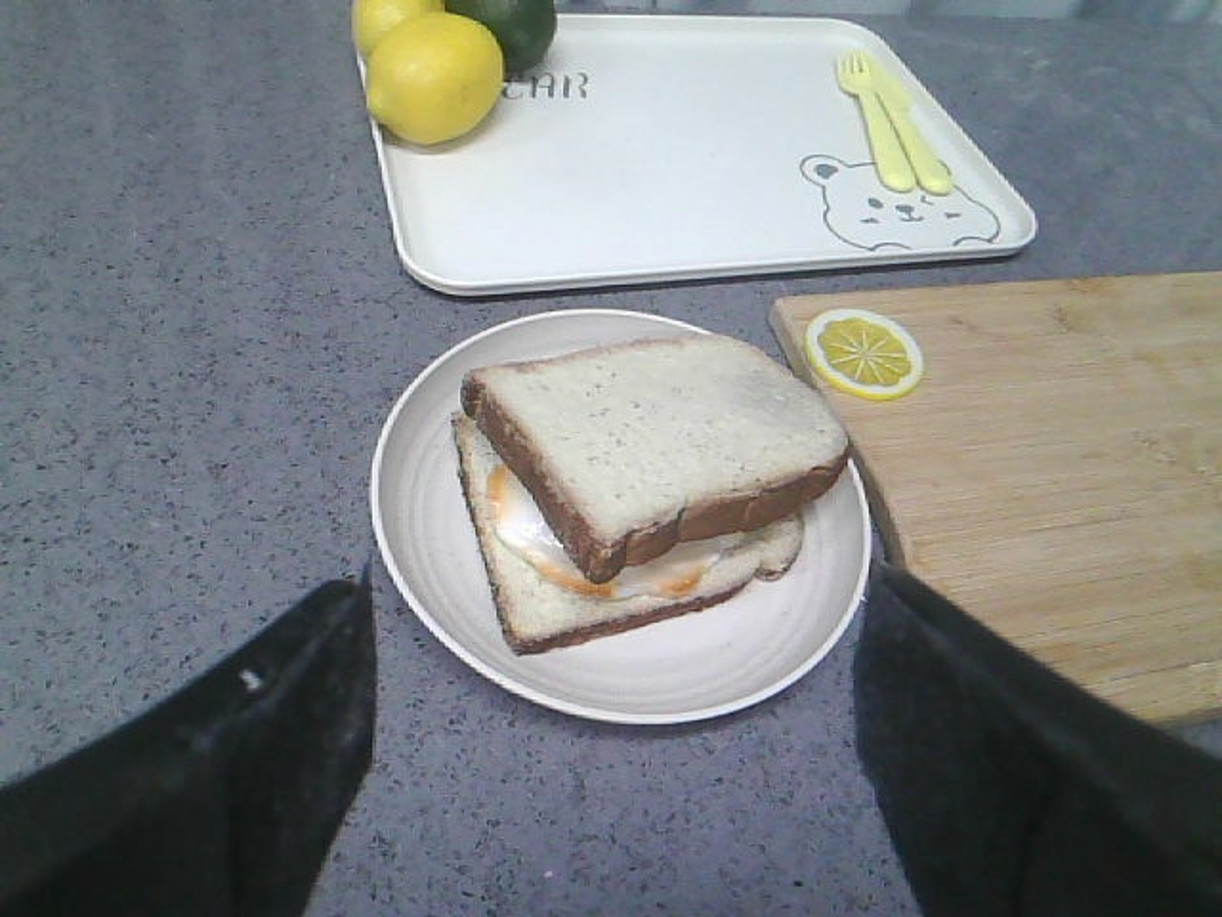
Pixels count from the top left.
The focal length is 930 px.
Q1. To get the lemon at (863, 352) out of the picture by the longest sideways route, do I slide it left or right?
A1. Left

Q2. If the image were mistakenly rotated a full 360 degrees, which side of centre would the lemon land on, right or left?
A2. Right

